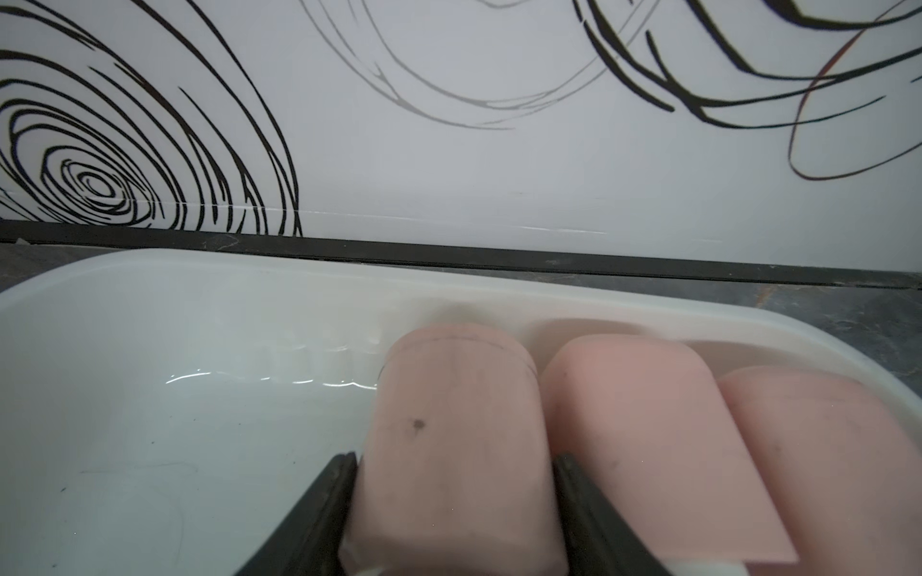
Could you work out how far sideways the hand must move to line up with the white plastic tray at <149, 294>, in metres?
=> 0.128 metres left, approximately.
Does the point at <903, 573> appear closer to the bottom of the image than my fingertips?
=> Yes.
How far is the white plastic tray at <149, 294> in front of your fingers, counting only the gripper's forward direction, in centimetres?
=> 5.6 centimetres more.
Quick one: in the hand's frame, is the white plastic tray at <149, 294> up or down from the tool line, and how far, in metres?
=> Go 0.025 metres up.
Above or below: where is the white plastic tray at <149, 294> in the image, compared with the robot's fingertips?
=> In the image, the white plastic tray at <149, 294> is above the robot's fingertips.
